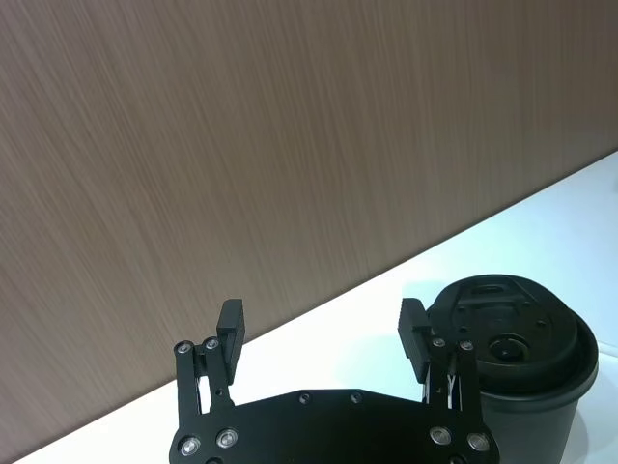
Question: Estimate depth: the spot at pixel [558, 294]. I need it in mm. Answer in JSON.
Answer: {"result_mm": 359}

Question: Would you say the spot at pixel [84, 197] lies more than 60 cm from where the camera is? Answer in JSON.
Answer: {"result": false}

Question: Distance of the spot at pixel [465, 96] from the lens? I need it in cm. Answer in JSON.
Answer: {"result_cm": 44.4}

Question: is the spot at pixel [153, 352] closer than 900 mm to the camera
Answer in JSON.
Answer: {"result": true}

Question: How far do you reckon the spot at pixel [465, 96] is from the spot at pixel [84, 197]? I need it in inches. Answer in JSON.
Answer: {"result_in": 16.3}

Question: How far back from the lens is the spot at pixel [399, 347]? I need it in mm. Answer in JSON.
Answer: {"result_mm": 354}

